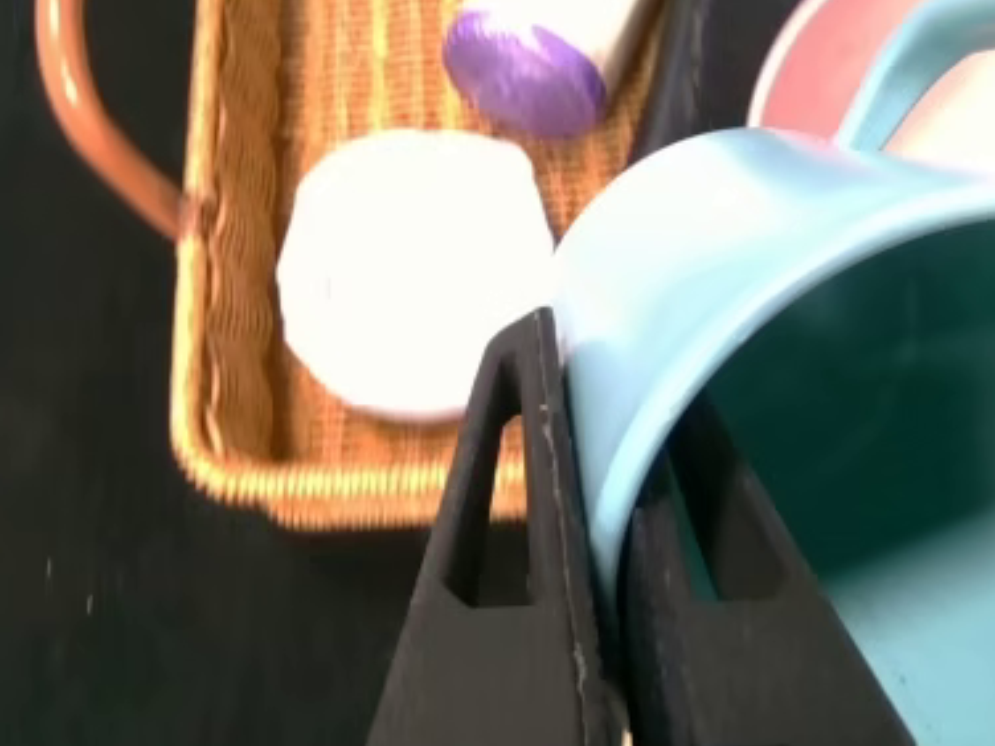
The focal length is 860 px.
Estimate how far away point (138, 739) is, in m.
0.299
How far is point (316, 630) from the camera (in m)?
0.305
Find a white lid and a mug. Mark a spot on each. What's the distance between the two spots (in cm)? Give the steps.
White lid: pixel (411, 268), depth ≈ 30.6 cm
Mug: pixel (946, 451), depth ≈ 14.0 cm
Offset across the image ≈ 11.7 cm
Depth offset = 30.6 - 14.0 = 16.6 cm
Distance = sqrt(offset across the image^2 + depth offset^2) = sqrt(11.7^2 + 16.6^2) = 20.3 cm
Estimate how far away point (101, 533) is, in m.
0.324
